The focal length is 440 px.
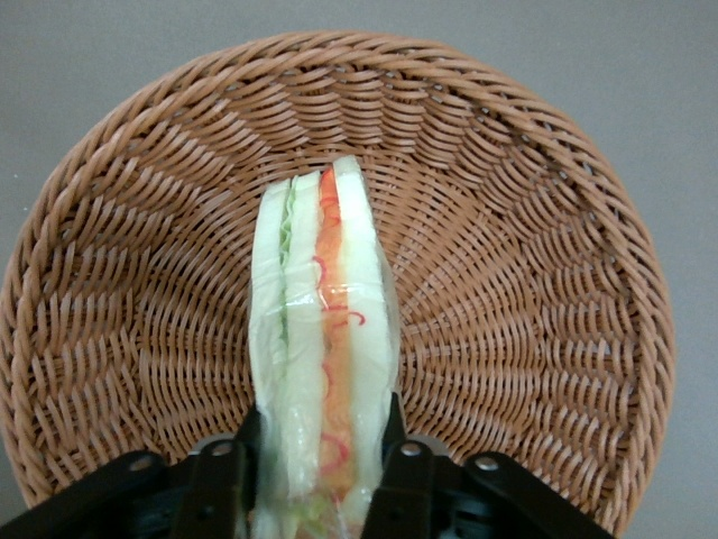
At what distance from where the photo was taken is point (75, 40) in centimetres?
22.2

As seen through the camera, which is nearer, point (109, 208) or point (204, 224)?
point (109, 208)

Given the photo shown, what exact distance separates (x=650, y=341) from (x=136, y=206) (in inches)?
9.31

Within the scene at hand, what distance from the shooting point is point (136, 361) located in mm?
228

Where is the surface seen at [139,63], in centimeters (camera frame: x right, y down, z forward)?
(-11.5, -11.0, 22.4)

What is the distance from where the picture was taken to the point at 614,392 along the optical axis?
202 millimetres

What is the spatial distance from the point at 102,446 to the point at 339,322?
0.153 m

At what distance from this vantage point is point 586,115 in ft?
0.773

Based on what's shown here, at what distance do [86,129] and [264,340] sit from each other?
17.1 cm

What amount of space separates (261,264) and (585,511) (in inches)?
7.34

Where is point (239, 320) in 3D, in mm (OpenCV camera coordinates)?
(-64, 23, 226)

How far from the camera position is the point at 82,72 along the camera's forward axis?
0.224 m

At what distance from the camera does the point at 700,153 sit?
0.789 ft

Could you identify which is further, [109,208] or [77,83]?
[77,83]

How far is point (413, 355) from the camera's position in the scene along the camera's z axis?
8.92 inches

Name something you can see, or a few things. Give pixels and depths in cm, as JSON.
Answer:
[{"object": "basket", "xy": [526, 282], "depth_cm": 22.9}, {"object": "sandwich", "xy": [323, 337], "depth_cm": 14.0}]

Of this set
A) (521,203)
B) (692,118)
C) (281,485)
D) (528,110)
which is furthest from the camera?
(692,118)

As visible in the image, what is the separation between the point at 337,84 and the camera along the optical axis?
0.186 meters
